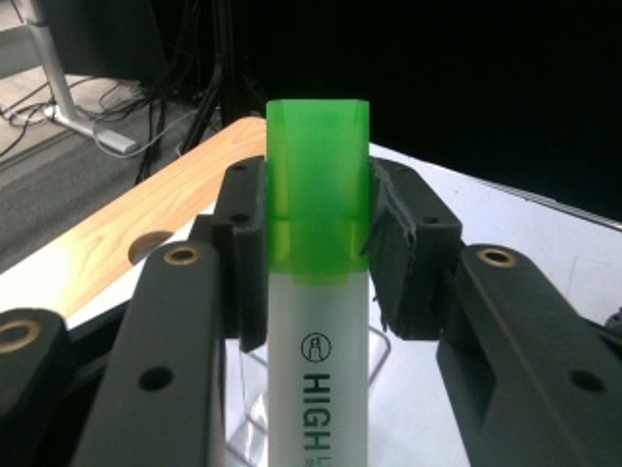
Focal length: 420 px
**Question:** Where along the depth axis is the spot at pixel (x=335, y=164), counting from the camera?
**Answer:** 0.090 m from the camera.

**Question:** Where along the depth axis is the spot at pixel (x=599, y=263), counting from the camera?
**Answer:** 0.376 m from the camera.

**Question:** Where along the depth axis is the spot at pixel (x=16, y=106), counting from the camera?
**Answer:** 1.808 m from the camera.

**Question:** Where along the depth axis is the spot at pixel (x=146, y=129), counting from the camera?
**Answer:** 1.735 m from the camera.

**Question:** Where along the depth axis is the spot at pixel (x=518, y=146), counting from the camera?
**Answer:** 0.938 m from the camera.

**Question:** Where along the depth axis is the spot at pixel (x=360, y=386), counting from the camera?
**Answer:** 0.101 m from the camera.

